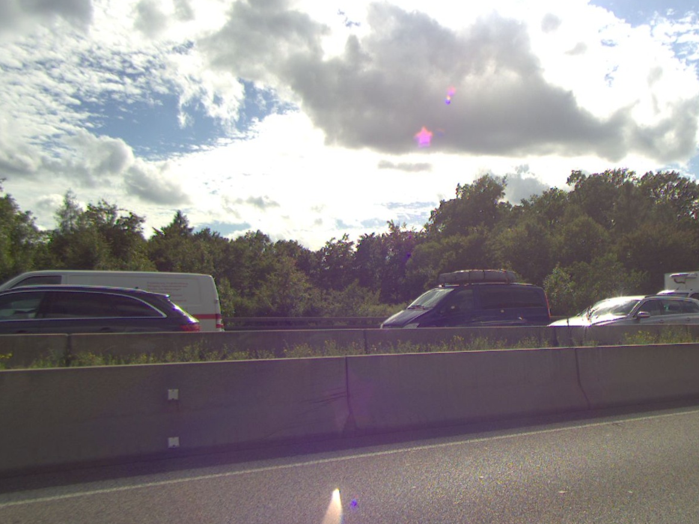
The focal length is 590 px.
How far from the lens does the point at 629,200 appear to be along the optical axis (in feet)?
231

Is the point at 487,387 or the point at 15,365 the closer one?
the point at 15,365

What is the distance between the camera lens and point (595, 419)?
22.1 ft

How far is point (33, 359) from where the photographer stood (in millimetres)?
6197

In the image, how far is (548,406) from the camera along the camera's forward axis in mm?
7396

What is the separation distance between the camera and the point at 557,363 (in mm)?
7793

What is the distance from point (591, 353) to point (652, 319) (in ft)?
10.8

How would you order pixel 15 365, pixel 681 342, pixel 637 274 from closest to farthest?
pixel 15 365 → pixel 681 342 → pixel 637 274

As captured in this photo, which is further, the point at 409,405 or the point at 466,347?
the point at 466,347

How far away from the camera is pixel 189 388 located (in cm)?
573

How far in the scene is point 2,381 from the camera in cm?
508

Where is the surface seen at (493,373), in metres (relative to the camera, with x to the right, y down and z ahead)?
(1.81, 1.35, 7.27)

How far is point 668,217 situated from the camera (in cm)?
6842

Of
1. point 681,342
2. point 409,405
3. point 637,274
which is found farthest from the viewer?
point 637,274

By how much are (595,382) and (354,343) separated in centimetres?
345

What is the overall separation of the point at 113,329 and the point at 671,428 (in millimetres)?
6997

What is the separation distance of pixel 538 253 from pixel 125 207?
151 feet

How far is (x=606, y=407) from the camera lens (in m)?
7.57

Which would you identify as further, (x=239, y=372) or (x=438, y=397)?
(x=438, y=397)

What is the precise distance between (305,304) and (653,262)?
116ft

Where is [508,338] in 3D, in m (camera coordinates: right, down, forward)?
(2.22, 1.03, 8.04)

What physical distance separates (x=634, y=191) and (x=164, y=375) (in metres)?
75.0

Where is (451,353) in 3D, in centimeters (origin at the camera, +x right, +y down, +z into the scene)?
(124, 107, 706)
